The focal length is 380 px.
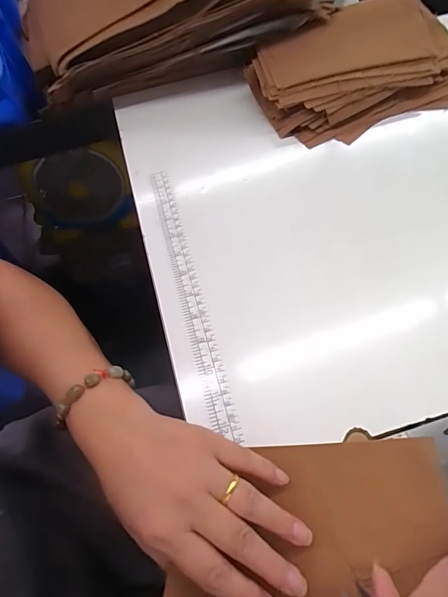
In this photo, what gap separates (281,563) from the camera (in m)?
0.259

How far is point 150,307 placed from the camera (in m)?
0.992

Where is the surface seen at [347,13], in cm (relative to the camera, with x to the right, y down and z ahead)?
(16.0, -37.1, 47.3)

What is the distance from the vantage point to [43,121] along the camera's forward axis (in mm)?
530

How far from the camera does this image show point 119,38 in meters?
0.464

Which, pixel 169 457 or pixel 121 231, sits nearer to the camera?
pixel 169 457

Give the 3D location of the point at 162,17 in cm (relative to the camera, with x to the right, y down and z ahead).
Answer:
(-7.7, -35.1, 45.3)

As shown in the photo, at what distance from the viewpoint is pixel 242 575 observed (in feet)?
0.824

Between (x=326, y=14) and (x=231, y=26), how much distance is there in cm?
12.6

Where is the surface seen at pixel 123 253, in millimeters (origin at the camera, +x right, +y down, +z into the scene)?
(-245, -112, 924)

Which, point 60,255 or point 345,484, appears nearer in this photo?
point 345,484

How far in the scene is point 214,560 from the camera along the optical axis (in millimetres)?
247

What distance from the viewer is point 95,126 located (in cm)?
56.0

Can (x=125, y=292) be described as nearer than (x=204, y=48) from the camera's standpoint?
No

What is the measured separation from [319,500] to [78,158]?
721 millimetres

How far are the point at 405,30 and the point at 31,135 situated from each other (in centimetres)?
53.7

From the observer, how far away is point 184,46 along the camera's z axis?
1.531 ft

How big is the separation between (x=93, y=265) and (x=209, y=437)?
738 mm

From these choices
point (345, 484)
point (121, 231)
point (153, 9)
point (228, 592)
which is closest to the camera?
point (228, 592)

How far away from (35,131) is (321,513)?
59.2 centimetres

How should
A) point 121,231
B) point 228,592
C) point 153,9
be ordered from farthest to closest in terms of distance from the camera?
1. point 121,231
2. point 153,9
3. point 228,592

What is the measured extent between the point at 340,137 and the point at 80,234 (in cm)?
65.5

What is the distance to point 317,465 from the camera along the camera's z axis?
0.301 m
